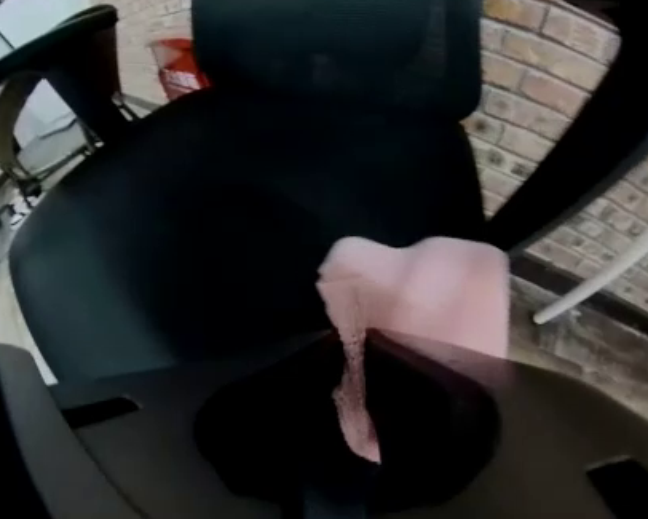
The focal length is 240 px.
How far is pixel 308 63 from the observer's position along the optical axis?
0.926ft

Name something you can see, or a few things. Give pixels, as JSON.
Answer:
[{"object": "cloth", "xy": [415, 294]}]

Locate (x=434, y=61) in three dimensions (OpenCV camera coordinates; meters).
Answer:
(0.146, -0.261, 0.231)

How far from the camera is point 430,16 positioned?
0.185m

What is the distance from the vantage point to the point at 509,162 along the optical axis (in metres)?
0.417

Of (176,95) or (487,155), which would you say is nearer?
(487,155)

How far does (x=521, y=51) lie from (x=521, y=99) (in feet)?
0.310

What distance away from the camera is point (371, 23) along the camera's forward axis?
0.705ft

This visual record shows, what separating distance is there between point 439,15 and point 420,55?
60 mm

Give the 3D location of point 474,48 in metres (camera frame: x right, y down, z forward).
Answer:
(0.192, -0.264, 0.197)

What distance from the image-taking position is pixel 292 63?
0.948ft

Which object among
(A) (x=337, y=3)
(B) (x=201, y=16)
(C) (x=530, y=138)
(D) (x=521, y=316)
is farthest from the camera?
(D) (x=521, y=316)

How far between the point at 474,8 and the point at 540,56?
0.696ft

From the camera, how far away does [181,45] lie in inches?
16.49

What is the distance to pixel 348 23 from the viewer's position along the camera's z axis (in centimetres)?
22.1

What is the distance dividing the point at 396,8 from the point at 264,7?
192 mm

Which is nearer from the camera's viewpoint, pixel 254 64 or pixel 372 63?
pixel 372 63

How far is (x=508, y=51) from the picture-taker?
25.1cm
